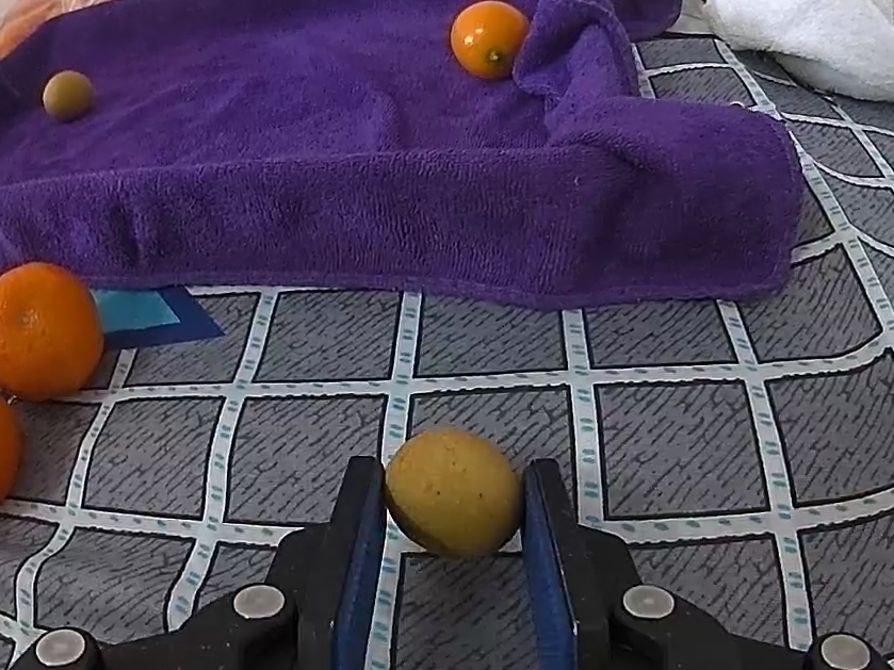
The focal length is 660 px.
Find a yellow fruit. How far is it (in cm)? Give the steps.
Location: (454, 492)
Edge pixels: (410, 438), (499, 549)
Size in pixels = sqrt((499 - 410)^2 + (549 - 438)^2) = 142 px
True size ≈ 2.5 cm
Distance = focal length * true size / size in pixels = 660 * 2.5 / 142 = 11.6 cm
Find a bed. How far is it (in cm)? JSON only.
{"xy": [814, 418], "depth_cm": 13.6}
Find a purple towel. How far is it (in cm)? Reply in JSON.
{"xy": [313, 162], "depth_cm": 16.8}
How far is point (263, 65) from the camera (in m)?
0.295
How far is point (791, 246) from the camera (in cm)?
16.2
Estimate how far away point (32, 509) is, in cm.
14.4
